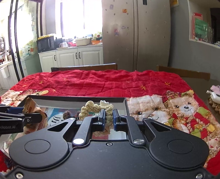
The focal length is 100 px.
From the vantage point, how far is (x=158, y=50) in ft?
3.878

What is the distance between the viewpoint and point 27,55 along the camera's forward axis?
4.855 ft

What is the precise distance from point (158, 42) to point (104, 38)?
2.278 ft

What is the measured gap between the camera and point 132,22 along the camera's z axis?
1049mm

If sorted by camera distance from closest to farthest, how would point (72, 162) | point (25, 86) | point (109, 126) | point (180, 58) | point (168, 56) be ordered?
1. point (72, 162)
2. point (109, 126)
3. point (25, 86)
4. point (180, 58)
5. point (168, 56)

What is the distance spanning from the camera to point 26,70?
149.9 cm

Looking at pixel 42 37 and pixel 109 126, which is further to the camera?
pixel 42 37

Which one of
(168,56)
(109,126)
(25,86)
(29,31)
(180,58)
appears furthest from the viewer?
(29,31)

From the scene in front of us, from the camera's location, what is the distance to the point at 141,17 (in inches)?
39.63

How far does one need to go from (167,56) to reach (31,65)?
2.439 m

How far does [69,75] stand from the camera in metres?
0.473

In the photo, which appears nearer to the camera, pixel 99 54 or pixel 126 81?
pixel 126 81

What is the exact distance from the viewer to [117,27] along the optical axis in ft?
3.585

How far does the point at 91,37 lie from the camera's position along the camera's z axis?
1642 millimetres

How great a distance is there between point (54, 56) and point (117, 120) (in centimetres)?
195.6

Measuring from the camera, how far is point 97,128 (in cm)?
8.9

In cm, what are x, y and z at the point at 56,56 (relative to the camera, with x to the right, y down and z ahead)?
(-96.8, -55.4, 165.0)

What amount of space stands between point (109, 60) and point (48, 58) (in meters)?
1.234

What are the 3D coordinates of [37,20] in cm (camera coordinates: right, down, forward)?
(-157.0, -144.1, 147.7)

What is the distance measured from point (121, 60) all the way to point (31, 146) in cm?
131.2

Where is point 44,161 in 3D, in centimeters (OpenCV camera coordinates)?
(-3.2, 3.7, 3.2)

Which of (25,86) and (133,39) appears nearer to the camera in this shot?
(25,86)

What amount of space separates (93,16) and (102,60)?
100.2 centimetres
